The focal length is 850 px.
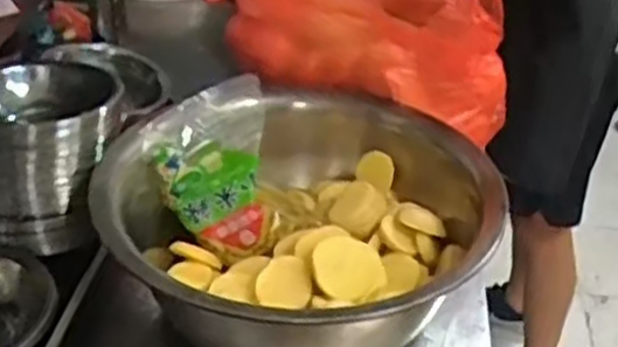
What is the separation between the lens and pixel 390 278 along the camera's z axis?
0.904 m

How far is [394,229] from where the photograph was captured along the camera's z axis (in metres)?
0.918

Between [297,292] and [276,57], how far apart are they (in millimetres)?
427

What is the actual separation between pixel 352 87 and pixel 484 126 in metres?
0.187

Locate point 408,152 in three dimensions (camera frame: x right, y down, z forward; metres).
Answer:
(0.117, -0.025, 1.001)

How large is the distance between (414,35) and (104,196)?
0.394 metres

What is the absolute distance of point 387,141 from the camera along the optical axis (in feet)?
3.306

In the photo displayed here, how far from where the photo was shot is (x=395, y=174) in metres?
1.017

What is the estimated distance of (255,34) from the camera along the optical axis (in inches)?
46.96

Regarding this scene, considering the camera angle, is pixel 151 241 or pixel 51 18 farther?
pixel 51 18

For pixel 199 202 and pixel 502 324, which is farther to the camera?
pixel 502 324

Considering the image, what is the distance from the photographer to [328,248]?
36.13 inches

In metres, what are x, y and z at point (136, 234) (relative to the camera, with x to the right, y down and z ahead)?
(-0.190, 0.067, 0.961)

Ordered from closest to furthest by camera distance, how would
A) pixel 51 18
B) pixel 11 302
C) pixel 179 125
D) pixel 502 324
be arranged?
pixel 11 302
pixel 179 125
pixel 51 18
pixel 502 324

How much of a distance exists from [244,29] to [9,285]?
0.498 m

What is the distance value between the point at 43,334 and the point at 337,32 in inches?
19.41

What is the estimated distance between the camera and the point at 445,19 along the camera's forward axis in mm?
944

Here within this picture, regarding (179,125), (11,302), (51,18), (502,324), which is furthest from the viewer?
(502,324)

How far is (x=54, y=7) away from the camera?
4.887 feet

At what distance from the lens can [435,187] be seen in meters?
1.001

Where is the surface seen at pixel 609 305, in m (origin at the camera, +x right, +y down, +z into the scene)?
(0.741, 0.327, 2.058)

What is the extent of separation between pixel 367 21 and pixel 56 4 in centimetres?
70.0

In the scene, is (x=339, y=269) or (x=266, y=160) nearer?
(x=339, y=269)
